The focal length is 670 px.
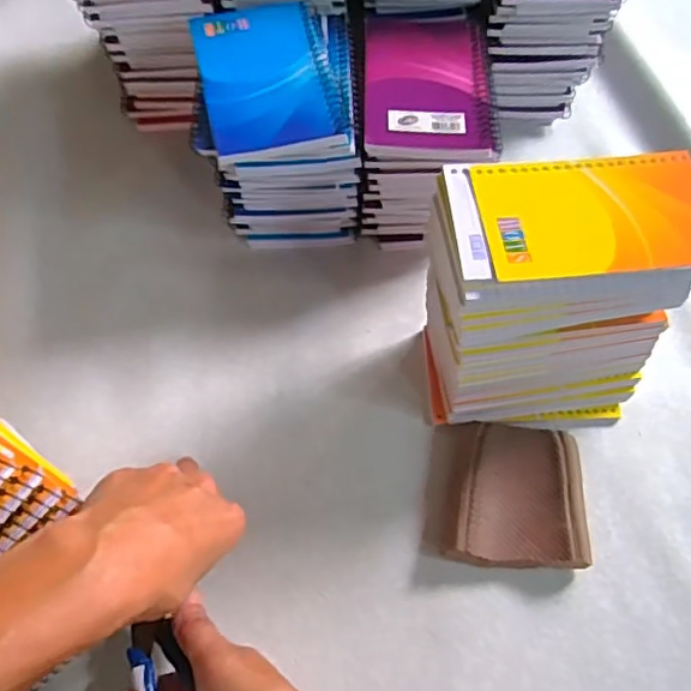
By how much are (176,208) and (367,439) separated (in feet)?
0.804

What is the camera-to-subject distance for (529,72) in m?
0.562

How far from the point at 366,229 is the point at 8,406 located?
0.283 metres

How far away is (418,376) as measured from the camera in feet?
1.531

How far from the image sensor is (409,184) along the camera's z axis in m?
0.476

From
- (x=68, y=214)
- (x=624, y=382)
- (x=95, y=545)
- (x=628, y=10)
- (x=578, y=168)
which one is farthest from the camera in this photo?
(x=628, y=10)

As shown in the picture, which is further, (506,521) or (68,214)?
(68,214)

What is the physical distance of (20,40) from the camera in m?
0.675

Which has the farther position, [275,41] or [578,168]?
[275,41]

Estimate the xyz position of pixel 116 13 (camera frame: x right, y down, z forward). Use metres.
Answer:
(-0.164, -0.240, 0.520)

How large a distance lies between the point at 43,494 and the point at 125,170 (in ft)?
1.106

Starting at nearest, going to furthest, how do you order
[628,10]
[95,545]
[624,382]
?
[95,545] < [624,382] < [628,10]

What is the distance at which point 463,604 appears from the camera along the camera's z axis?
0.386 m

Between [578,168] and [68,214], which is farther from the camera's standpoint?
[68,214]

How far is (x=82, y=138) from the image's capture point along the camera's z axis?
0.601 metres

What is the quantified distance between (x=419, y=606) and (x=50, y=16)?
647 millimetres

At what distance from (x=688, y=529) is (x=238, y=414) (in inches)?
11.98

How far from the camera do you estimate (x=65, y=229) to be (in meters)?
0.533

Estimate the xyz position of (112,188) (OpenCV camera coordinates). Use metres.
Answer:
(-0.184, -0.123, 0.561)

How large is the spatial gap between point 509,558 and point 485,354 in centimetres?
12.3

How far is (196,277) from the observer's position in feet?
1.663

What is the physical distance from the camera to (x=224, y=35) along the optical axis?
0.473m

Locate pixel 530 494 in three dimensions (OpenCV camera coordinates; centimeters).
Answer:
(11.6, 9.3, 40.1)
